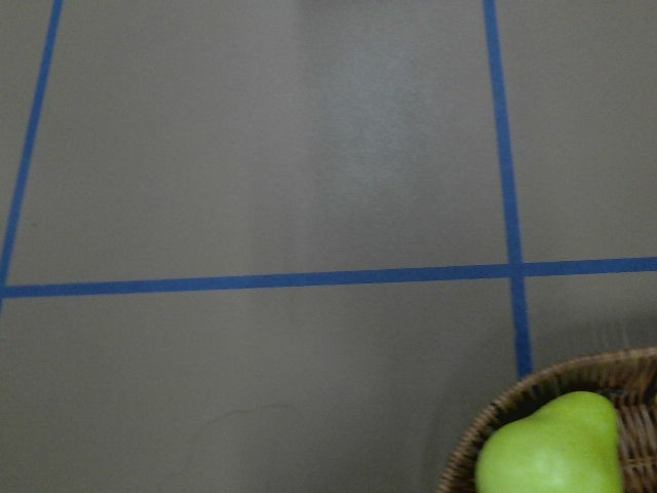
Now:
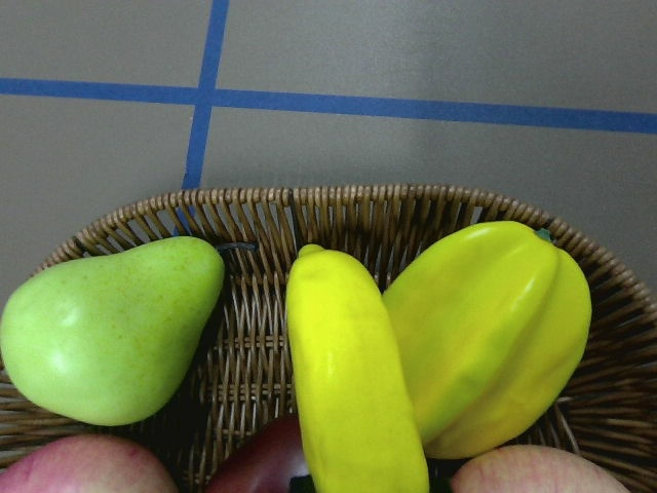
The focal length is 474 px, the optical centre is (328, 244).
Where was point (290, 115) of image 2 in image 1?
[590, 278]
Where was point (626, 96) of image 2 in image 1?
out of view
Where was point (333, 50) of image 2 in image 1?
[611, 225]
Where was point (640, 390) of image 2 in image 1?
out of view
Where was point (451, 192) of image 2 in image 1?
out of view
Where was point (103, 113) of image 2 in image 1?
[431, 290]
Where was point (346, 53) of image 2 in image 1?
[622, 226]
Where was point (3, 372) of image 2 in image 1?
out of view
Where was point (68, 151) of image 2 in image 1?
[408, 324]
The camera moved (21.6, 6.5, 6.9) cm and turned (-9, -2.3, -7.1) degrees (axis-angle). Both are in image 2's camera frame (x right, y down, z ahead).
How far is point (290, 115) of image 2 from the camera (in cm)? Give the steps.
Match in image 1: (590, 278)
Lens distortion: small
Without the rotation = (590, 278) rotated by (9, 2.3, 7.1) degrees = (612, 238)
Shift in x = 612 − 290 = 322 px
Pixels from centre = 612 − 328 = 284 px
Depth = (focal length × move right − pixels from centre × move ahead) / shift = (474 × 21.6 − 284 × 6.9) / 322 = (10238.4 − 1959.6) / 322 = 8278.8 / 322 = 25.7 cm
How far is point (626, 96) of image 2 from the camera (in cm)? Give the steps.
Match in image 1: out of view, so can't triangulate
Estimated depth ≈ 23.2 cm
